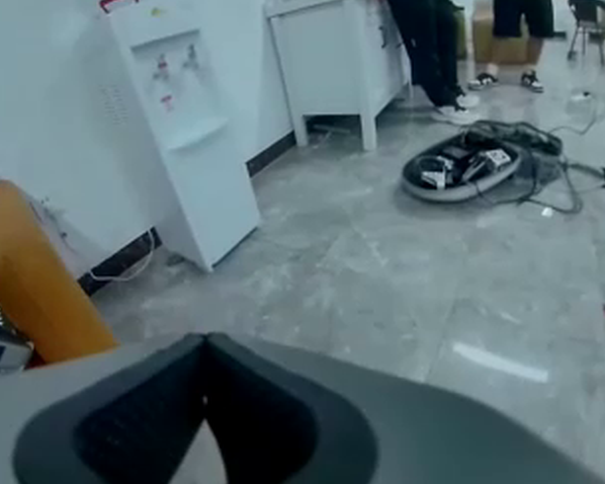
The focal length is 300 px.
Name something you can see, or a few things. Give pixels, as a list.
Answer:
- water dispenser [171, 111]

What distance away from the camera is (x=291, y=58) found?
139.4 cm

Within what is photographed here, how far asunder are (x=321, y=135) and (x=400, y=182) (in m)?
0.735

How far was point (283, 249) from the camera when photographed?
103.6 centimetres

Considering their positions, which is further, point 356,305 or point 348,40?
point 348,40

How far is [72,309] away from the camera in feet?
0.962

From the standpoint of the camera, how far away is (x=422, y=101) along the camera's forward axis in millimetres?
2012

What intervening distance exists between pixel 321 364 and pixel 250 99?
4.794 ft

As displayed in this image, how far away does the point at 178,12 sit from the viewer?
59.6cm

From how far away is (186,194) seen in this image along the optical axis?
80.5cm

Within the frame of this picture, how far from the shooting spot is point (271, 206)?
125.6cm

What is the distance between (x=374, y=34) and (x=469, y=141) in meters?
0.716

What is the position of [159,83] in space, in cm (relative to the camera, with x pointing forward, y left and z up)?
(62.3, 34.9, 40.0)

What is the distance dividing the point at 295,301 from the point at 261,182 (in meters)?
0.751

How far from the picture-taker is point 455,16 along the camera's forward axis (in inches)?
56.82

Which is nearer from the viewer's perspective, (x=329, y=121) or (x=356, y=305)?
(x=356, y=305)

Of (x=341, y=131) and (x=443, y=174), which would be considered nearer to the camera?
(x=443, y=174)

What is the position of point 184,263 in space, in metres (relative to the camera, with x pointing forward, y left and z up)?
(1.032, 0.418, -0.089)
